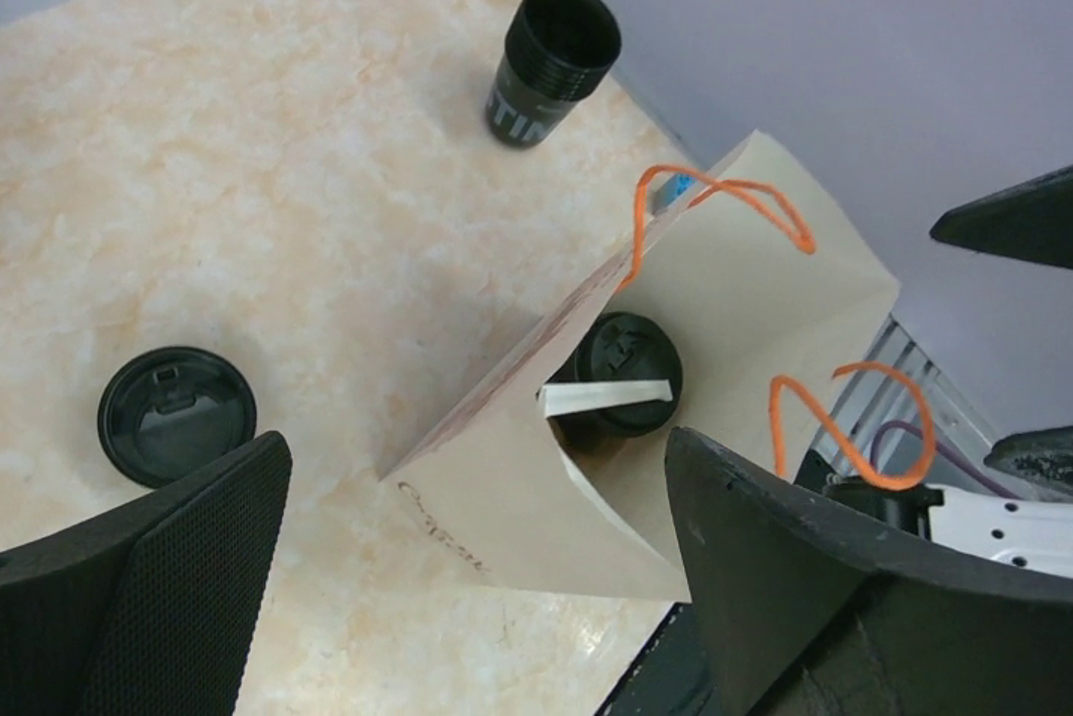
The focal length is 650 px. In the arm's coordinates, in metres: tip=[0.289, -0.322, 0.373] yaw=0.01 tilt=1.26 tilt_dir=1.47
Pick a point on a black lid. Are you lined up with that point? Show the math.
Black lid: at (177, 404)
Going straight down, the gripper lands at: (325, 559)
Gap right in the image ≈ -0.106 m
Gap up in the image ≈ 0.089 m
Image right, in the arm's axes = (cos(yaw), sin(yaw)) = (cos(0.01), sin(0.01)) = (1.000, 0.010)
Image up, in the arm's axes = (-sin(yaw), cos(yaw)) = (-0.010, 1.000)
Move = gap right × image right + gap up × image up = -0.106 × (1.000, 0.010) + 0.089 × (-0.010, 1.000) = (-0.107, 0.088) m
Target = tip + move = (0.289, -0.322) + (-0.107, 0.088) = (0.182, -0.234) m
Length of the move = √((-0.107)² + 0.088²) = 0.139 m
Lined up (within 0.02 m)? 0.139 ≥ 0.02, so no
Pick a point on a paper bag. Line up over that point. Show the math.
Paper bag: at (557, 526)
Going straight down, the gripper lands at: (325, 559)
Gap right in the image ≈ 0.082 m
Gap up in the image ≈ 0.001 m
Image right, in the arm's axes = (cos(yaw), sin(yaw)) = (cos(0.01), sin(0.01)) = (1.000, 0.010)
Image up, in the arm's axes = (-sin(yaw), cos(yaw)) = (-0.010, 1.000)
Move = gap right × image right + gap up × image up = 0.082 × (1.000, 0.010) + 0.001 × (-0.010, 1.000) = (0.082, 0.002) m
Target = tip + move = (0.289, -0.322) + (0.082, 0.002) = (0.371, -0.320) m
Length of the move = √(0.082² + 0.002²) = 0.082 m
Lined up already (within 0.02 m)? 0.082 ≥ 0.02, so no
